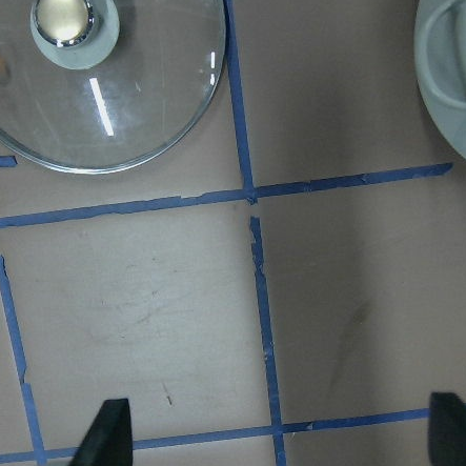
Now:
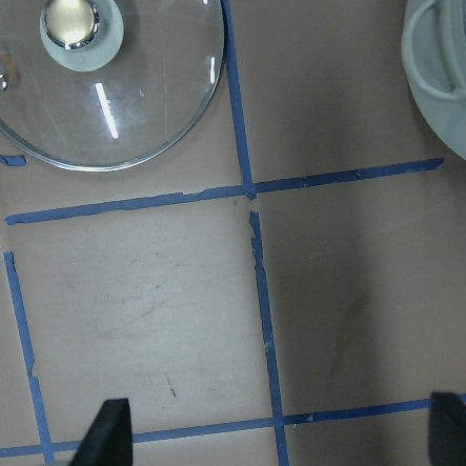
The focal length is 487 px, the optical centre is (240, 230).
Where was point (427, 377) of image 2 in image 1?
[429, 386]
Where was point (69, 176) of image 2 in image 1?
[62, 178]
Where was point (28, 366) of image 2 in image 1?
[20, 372]
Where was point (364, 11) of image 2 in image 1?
[373, 7]
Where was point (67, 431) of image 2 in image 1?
[61, 438]
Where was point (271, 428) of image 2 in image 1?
[270, 437]
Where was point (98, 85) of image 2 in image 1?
[93, 84]
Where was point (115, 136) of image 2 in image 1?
[110, 137]
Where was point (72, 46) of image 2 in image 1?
[64, 44]
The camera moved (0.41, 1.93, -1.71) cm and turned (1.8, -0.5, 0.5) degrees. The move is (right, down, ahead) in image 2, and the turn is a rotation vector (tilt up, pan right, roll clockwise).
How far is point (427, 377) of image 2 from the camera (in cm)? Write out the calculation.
Match in image 1: (429, 386)
Lens distortion: small
Corrected for the turn = (429, 386) rotated by (-1.8, 0.5, -0.5) degrees = (437, 402)
Parallax in y = 402 - 377 = 25 px
Pixels from centre = 402 - 230 = 172 px
Depth = (focal length × move down - pixels from centre × move ahead) / parallax = (487 × 1.93 - 172 × (-1.71)) / 25 = (939.91 - (-294.12)) / 25 = 1234.03 / 25 = 49.4 cm
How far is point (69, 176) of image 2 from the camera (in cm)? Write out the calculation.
Match in image 1: (62, 178)
Lens distortion: small
Corrected for the turn = (62, 178) rotated by (-1.8, 0.5, -0.5) degrees = (67, 195)
Parallax in y = 195 - 176 = 19 px
Pixels from centre = 195 - 230 = -35 px
Depth = (focal length × move down - pixels from centre × move ahead) / parallax = (487 × 1.93 - (-35) × (-1.71)) / 19 = (939.91 - 59.85) / 19 = 880.06 / 19 = 46.3 cm
